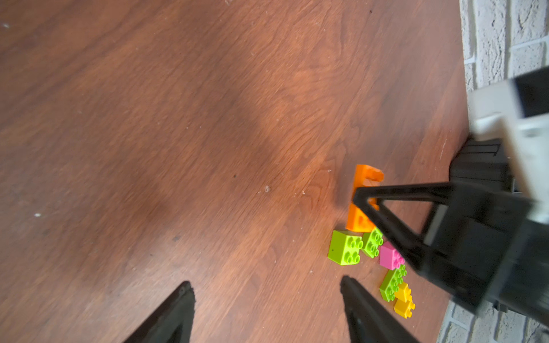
1. Horizontal alignment with the pink brick requires moving which way, left or right?
right
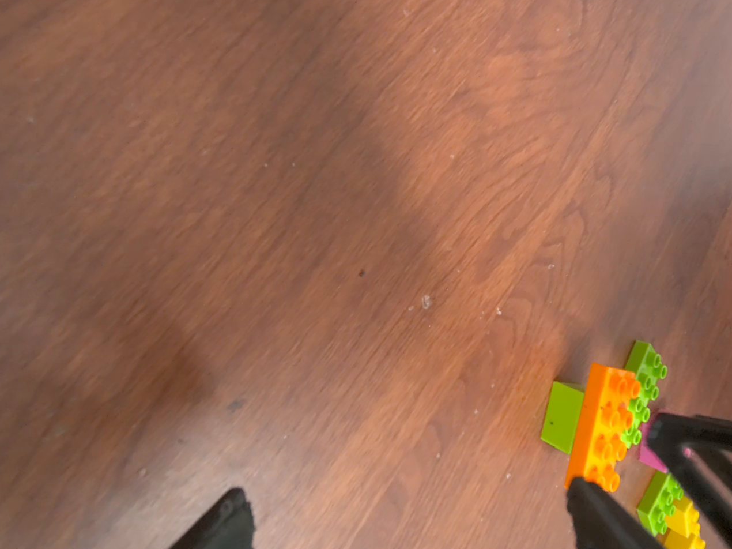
2. Horizontal alignment with the orange lego block at 614,388 requires moving which way, left or right?
right
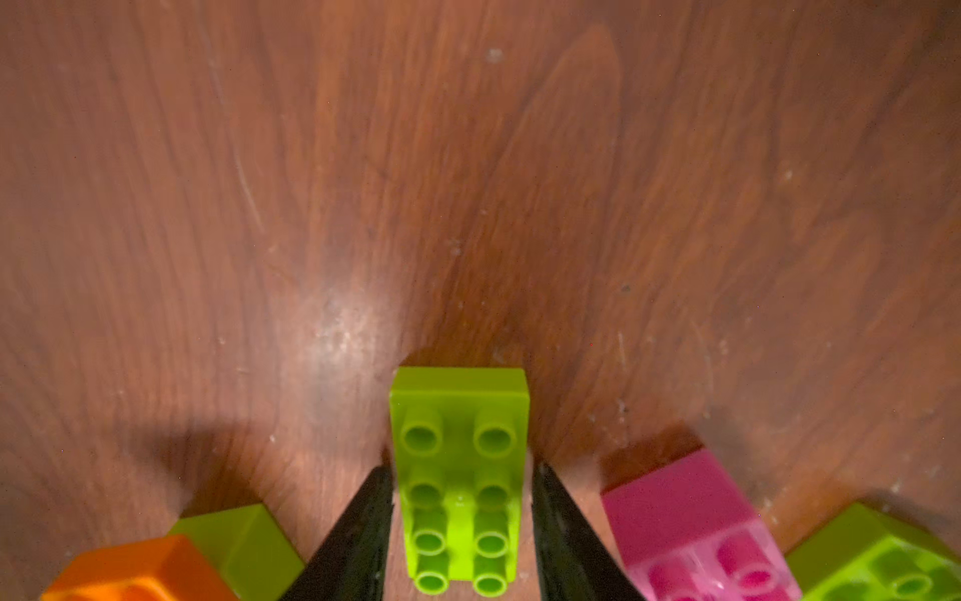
3. Horizontal alignment with the orange lego brick at 151,570 requires moving which way, left or right?
left
